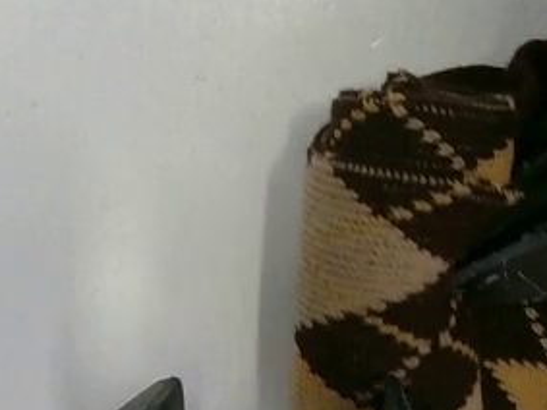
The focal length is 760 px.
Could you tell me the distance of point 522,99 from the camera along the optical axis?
16.0 cm

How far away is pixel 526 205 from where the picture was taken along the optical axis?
5.65 inches

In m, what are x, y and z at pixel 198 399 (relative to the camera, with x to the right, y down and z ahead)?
(-0.017, 0.045, 0.173)

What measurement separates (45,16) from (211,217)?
5.1cm

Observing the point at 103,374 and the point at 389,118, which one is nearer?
the point at 389,118

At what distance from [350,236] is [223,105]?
0.134 ft

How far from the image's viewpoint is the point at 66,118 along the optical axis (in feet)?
0.519

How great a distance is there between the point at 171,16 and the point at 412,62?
52 mm

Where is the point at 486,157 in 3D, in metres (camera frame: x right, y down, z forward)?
(0.040, -0.009, 0.142)

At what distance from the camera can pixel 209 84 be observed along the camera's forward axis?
0.533 feet

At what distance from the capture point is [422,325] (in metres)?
0.147

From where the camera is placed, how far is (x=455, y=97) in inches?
5.68

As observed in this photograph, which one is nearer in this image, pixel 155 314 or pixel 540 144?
pixel 540 144

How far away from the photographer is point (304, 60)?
0.542ft

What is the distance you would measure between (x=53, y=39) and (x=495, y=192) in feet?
0.298

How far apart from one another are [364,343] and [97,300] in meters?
0.059

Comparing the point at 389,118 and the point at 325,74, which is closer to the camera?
the point at 389,118

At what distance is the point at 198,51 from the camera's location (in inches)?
6.33

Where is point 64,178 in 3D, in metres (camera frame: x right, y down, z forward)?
(-0.043, -0.005, 0.160)

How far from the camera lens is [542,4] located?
173mm
